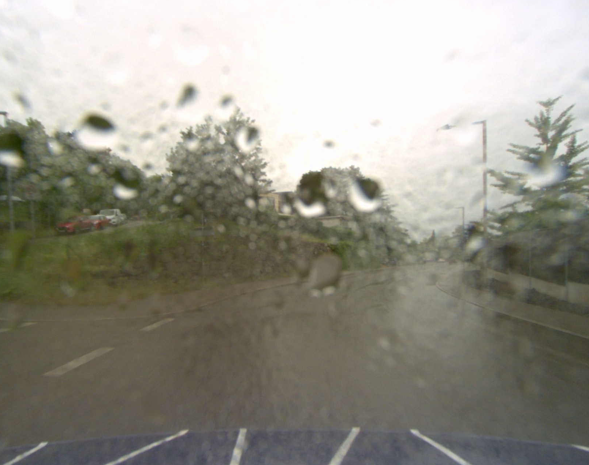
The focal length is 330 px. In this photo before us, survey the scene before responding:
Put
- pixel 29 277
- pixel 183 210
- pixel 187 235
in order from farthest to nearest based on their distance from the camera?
pixel 183 210 > pixel 187 235 > pixel 29 277

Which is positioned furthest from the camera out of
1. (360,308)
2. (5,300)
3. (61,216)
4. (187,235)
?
(61,216)

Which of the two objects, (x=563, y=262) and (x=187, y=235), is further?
(x=187, y=235)

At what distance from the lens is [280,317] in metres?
9.73

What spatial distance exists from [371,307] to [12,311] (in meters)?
11.4

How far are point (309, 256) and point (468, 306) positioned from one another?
19.1 m

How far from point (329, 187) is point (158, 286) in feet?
214

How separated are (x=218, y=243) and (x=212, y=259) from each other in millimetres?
1612

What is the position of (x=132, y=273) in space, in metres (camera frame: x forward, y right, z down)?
(11.57, -6.12, 1.51)

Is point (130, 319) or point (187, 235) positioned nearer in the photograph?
point (130, 319)

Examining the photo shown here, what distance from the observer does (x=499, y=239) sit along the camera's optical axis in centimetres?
2147

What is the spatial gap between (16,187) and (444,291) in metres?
37.5

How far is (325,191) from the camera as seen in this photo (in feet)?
268

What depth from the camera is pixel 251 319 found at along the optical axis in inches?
364

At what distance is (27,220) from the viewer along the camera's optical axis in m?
24.6

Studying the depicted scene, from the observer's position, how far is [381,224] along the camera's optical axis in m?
70.4

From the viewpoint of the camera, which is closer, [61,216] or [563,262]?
[563,262]

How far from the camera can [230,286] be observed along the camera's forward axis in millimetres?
17693

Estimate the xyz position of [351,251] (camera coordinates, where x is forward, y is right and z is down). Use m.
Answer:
(43.25, 6.70, 2.53)

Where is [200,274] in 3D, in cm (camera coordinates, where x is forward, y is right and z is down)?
(1555, -468, 202)

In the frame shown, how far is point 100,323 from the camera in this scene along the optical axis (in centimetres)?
756

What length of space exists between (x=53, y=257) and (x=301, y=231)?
30904 millimetres

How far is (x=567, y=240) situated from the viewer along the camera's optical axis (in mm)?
12273
